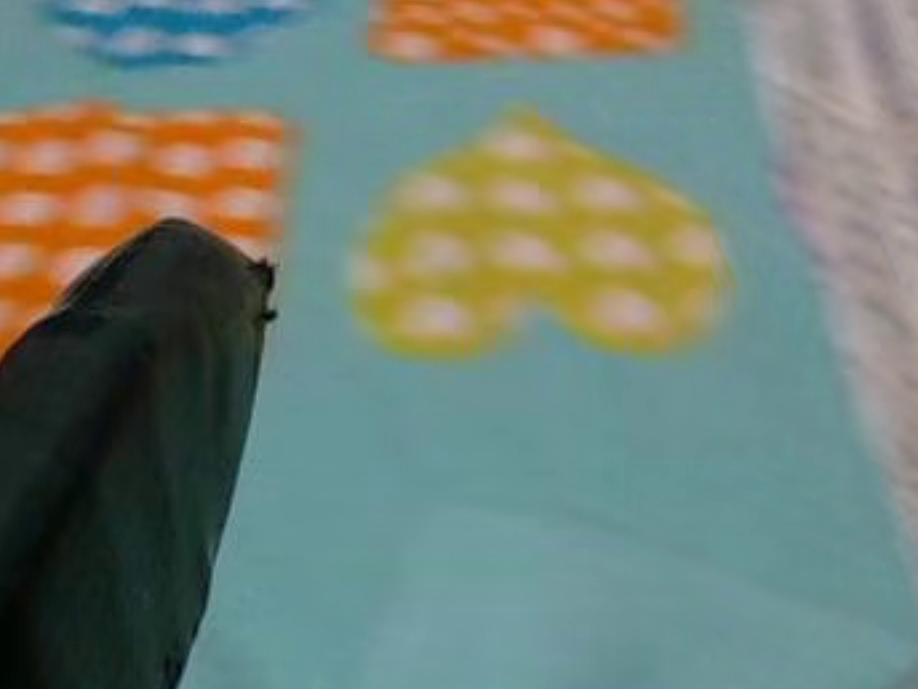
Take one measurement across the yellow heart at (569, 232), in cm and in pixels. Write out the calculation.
Real size ~ 12.3 cm
Edge pixels: (365, 238), (715, 228)
Apparent size = sqrt((715 - 365)**2 + (238 - 228)**2) = 350 px
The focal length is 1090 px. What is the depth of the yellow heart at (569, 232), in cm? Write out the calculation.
Distance from the camera = focal length * real size / apparent size = 1090 * 12.3 / 350 = 38.3 cm
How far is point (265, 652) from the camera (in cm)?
27.7
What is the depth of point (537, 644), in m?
0.27
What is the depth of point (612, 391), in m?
0.34
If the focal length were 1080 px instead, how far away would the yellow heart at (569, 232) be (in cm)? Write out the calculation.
Distance from the camera = focal length * real size / apparent size = 1080 * 12.3 / 350 = 38.0 cm
